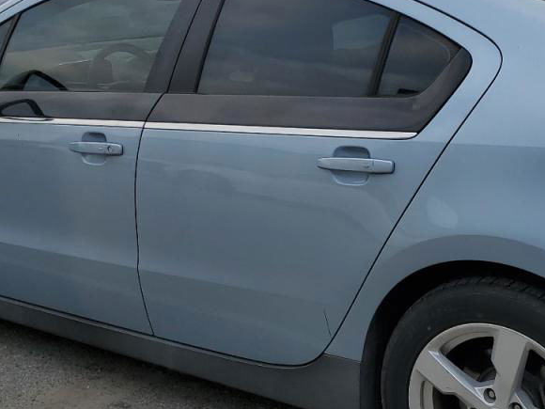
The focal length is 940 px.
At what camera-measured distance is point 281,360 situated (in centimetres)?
306

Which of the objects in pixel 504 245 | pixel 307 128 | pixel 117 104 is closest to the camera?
pixel 504 245

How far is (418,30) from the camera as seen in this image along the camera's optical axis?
2.70 metres

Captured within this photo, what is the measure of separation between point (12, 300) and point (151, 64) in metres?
1.24

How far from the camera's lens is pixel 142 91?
11.0 ft

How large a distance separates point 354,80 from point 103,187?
107cm

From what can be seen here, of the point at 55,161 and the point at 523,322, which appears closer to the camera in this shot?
the point at 523,322

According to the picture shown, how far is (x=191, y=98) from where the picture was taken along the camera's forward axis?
126 inches

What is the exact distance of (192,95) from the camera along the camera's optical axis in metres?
3.20

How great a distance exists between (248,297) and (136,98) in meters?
0.83

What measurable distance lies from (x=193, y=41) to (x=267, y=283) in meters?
0.88

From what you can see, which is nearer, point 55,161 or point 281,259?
point 281,259

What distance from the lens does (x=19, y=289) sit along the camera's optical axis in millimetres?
3880

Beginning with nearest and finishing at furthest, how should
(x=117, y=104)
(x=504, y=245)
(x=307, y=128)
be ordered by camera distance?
(x=504, y=245) < (x=307, y=128) < (x=117, y=104)

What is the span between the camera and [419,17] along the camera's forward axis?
2703 mm

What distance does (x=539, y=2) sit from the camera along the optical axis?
8.58 feet

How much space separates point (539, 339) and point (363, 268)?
570 millimetres

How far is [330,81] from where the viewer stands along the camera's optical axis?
2.88 meters

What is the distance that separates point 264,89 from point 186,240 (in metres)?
0.57

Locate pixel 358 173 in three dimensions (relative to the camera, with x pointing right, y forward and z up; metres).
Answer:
(0.25, 2.71, 0.09)

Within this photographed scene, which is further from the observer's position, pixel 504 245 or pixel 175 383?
pixel 175 383

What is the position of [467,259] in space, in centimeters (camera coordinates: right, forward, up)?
(53, 251, -15)

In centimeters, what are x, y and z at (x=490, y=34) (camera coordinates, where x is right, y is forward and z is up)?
(61, 257, 47)
